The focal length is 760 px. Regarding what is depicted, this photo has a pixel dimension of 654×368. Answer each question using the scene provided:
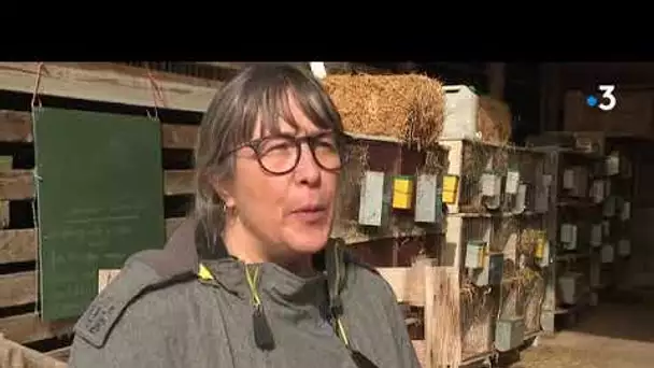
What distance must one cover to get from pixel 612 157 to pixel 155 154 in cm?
563

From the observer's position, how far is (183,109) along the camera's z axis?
3779 millimetres

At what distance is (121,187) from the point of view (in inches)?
132

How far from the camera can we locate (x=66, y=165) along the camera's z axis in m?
3.06

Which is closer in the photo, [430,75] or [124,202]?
[124,202]

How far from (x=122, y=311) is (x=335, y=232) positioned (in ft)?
8.67

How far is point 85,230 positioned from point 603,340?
513 cm

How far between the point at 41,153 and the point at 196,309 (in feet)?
7.30

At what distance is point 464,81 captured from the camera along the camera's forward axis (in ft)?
23.2

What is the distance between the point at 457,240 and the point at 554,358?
1.59 meters

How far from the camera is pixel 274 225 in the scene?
1.00m

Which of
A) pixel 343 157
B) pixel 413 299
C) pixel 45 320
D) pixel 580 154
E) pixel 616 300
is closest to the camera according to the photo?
pixel 343 157

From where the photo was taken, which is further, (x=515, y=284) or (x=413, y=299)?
(x=515, y=284)

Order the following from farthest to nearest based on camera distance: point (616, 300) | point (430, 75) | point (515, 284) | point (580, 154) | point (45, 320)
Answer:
point (616, 300)
point (580, 154)
point (515, 284)
point (430, 75)
point (45, 320)

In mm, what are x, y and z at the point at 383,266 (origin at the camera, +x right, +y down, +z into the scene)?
(319, 465, 4297)

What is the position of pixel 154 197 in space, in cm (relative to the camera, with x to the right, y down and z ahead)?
(-80, 6, 354)

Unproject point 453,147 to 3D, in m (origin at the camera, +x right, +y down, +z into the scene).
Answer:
(0.85, -0.24, 5.14)

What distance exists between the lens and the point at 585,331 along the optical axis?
23.3 ft

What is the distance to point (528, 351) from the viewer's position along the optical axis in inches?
251

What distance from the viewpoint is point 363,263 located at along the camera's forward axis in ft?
3.97

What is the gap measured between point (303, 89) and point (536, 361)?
5.48 meters

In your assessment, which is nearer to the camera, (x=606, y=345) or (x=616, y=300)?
(x=606, y=345)

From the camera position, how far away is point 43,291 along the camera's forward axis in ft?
9.71
